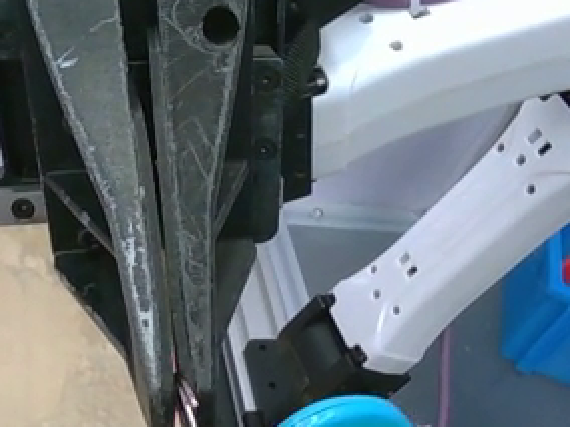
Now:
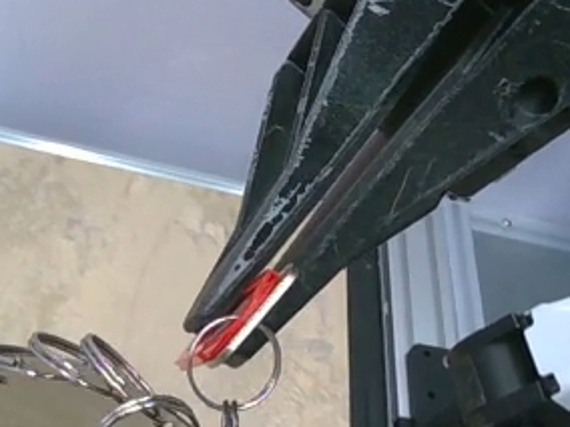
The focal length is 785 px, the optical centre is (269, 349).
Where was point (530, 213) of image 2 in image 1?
[341, 201]
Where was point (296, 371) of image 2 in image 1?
hidden
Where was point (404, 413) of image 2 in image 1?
[250, 407]
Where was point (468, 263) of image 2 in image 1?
[289, 256]
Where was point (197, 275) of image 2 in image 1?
[24, 310]
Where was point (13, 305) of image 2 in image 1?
out of view
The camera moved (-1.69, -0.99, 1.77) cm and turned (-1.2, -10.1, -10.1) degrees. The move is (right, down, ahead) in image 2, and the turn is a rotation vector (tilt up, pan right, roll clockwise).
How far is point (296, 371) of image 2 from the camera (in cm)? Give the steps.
Match in image 1: hidden, so can't triangulate
Depth by eye ≈ 63.0 cm
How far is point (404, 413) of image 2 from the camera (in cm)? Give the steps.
Match in image 1: (250, 407)
Lens distortion: small
Corrected for the turn = (250, 407) rotated by (1.2, 10.1, 10.1) degrees = (380, 399)
Disparity in x = 380 − 404 = -24 px
Pixels from centre = 380 − 269 = 111 px
Depth = (focal length × move right − pixels from centre × move ahead) ÷ disparity = (785 × (-1.69) − 111 × 1.77) ÷ (-24) = (-1326.65 − 196.47) ÷ (-24) = -1523.12 ÷ (-24) = 63.5 cm
